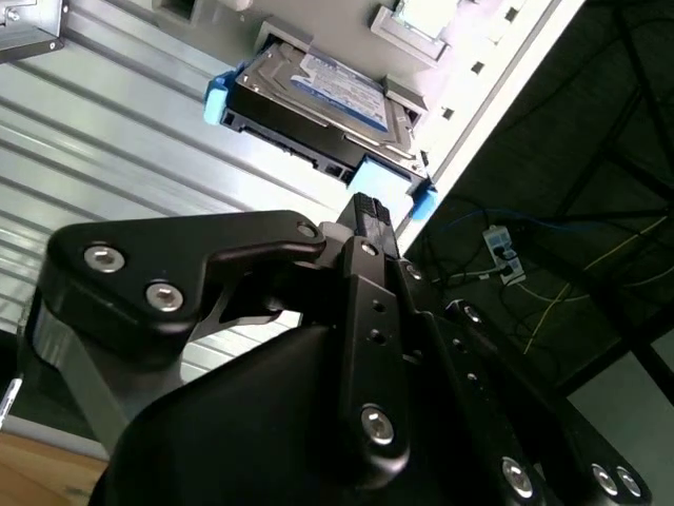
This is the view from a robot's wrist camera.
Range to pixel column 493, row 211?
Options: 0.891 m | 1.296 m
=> 1.296 m
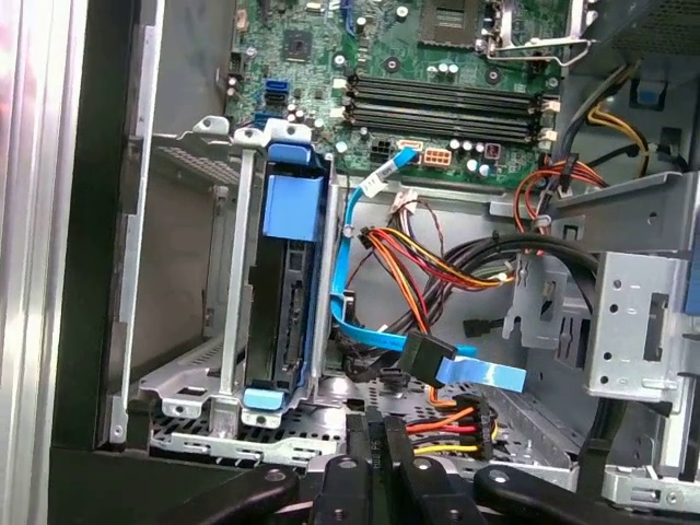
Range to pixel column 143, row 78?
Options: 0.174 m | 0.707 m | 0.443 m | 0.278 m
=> 0.174 m
